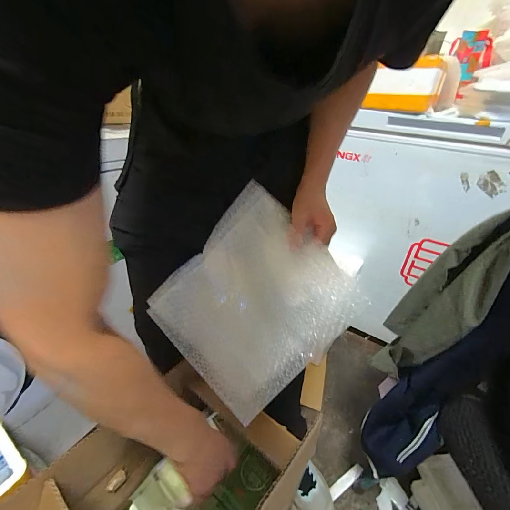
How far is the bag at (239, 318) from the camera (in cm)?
44.8
